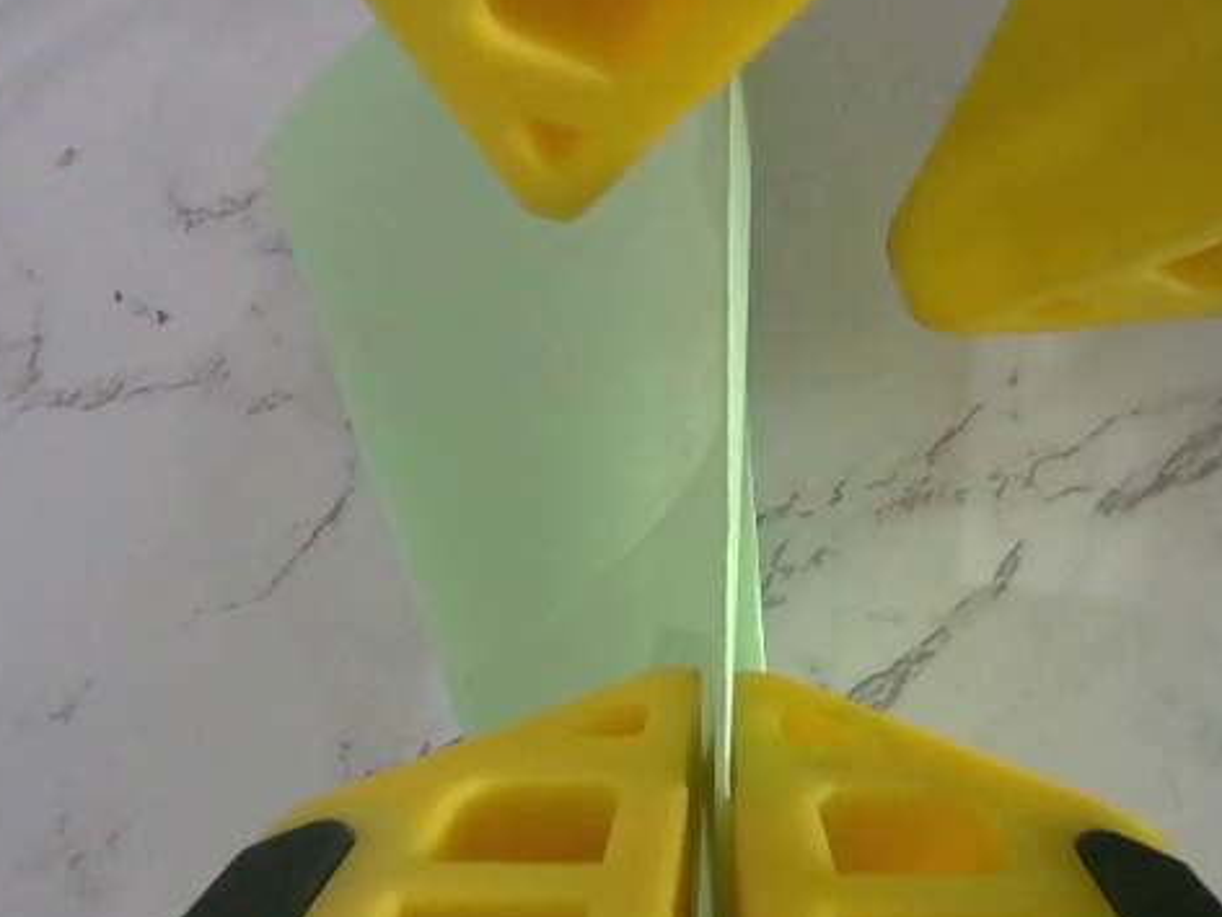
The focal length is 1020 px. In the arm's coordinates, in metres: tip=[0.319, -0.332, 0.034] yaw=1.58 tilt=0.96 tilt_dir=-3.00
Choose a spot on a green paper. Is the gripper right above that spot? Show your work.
Green paper: at (542, 376)
Where the gripper would land: (751, 753)
Gap right in the image ≈ -0.029 m
Gap up in the image ≈ 0.049 m
Image right, in the arm's axes = (cos(yaw), sin(yaw)) = (cos(1.58), sin(1.58)) = (-0.009, 1.000)
Image up, in the arm's axes = (-sin(yaw), cos(yaw)) = (-1.000, -0.009)
Move = gap right × image right + gap up × image up = -0.029 × (-0.009, 1.000) + 0.049 × (-1.000, -0.009) = (-0.049, -0.029) m
Target = tip + move = (0.319, -0.332) + (-0.049, -0.029) = (0.270, -0.361) m
Length of the move = √((-0.049)² + (-0.029)²) = 0.057 m
Lined up (within 0.02 m)? 0.057 ≥ 0.02, so no
